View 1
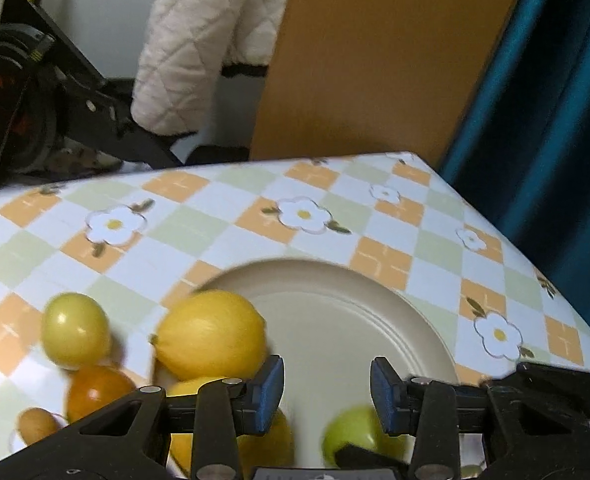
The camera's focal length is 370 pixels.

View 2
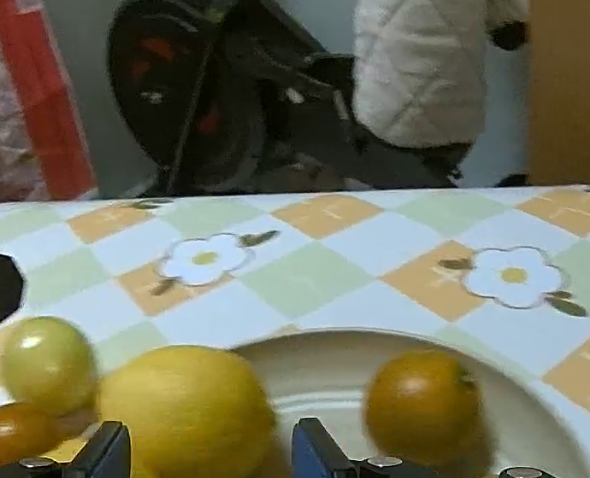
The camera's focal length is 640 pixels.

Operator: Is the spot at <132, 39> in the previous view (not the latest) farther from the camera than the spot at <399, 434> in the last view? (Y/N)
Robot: Y
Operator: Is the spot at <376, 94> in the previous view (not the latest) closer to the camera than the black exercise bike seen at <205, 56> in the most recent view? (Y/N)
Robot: Y
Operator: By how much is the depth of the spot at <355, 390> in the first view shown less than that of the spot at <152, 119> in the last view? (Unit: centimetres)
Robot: 115.5 centimeters
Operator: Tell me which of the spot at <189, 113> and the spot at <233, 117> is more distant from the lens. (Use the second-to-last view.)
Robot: the spot at <233, 117>
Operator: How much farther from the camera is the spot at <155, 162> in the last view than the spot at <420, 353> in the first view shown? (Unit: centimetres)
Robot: 133.7 centimeters
